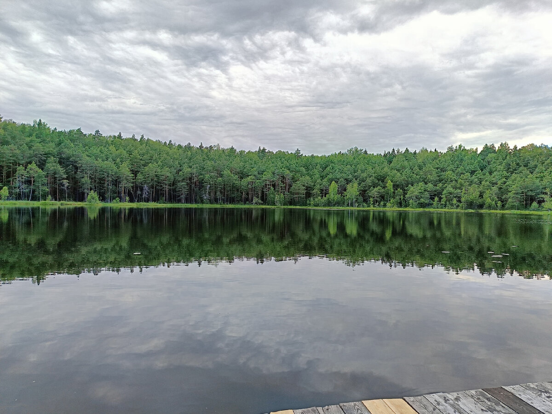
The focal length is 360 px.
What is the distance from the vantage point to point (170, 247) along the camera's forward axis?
21328 millimetres

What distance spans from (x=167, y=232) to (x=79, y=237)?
6.75m

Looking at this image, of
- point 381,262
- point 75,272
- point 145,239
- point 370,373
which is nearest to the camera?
point 370,373

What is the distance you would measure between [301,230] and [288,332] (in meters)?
27.6

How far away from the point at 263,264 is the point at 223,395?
11218 millimetres

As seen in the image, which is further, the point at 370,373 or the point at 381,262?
the point at 381,262

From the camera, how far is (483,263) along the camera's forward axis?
1811cm

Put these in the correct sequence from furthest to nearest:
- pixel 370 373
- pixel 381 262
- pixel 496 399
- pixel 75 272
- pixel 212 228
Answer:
1. pixel 212 228
2. pixel 381 262
3. pixel 75 272
4. pixel 370 373
5. pixel 496 399

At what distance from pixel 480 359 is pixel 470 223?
49.3m

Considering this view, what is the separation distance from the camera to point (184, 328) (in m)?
8.41

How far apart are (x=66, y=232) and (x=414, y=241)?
26418 mm

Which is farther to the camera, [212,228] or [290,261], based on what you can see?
[212,228]

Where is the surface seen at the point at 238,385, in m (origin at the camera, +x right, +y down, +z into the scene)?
(-0.62, 3.00, 6.00)

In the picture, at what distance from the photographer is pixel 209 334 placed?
26.6 feet

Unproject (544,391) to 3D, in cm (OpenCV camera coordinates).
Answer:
(405, 278, 541)

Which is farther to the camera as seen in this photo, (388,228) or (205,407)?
(388,228)

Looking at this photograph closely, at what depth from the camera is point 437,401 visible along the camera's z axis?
5.02m

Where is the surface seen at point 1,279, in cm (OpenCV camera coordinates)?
(-955, 253, 1244)

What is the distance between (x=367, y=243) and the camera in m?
25.9

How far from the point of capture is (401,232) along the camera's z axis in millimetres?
34250

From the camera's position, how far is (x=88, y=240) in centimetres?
2258

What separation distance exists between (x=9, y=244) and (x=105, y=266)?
887 cm

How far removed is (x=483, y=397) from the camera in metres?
5.17
